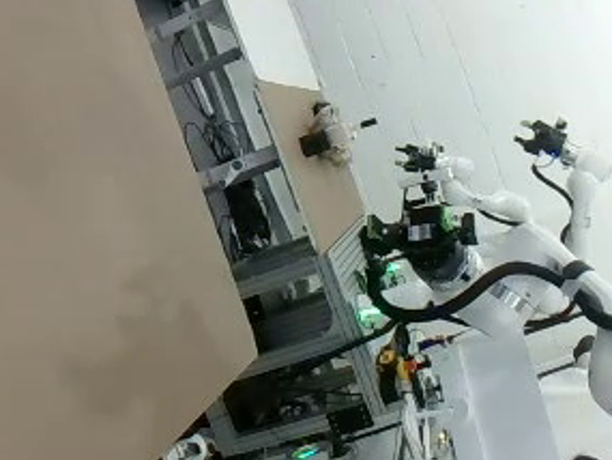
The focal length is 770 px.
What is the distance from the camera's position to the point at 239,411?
10.238 feet

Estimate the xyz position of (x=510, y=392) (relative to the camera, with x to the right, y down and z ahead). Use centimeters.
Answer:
(75.4, 58.0, 273.3)

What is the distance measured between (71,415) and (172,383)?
216 mm

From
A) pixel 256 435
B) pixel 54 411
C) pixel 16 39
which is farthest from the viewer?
pixel 256 435

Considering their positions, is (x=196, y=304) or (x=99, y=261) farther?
(x=196, y=304)

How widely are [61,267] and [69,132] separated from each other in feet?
0.582

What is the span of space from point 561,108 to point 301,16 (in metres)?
1.468

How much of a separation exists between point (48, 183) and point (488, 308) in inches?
24.87

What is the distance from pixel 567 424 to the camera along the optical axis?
357.2 cm

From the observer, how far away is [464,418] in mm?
2812

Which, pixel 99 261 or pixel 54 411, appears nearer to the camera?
pixel 54 411

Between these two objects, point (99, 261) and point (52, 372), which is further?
point (99, 261)

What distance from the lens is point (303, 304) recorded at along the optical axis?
3.323 m

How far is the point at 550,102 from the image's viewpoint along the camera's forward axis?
12.504ft

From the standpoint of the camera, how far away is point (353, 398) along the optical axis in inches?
114.25

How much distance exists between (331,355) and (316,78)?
1.550 m

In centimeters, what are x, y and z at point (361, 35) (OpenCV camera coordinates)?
(30.2, -104.7, 408.1)

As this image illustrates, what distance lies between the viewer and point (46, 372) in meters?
0.624

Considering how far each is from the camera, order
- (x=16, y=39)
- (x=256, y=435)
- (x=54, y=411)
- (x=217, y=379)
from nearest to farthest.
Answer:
1. (x=54, y=411)
2. (x=16, y=39)
3. (x=217, y=379)
4. (x=256, y=435)

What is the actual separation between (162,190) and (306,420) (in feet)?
6.548

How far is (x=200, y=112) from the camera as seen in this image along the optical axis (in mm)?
4050

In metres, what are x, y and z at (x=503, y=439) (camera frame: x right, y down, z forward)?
(0.731, 0.750, 2.702)

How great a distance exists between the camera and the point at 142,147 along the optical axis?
39.24 inches
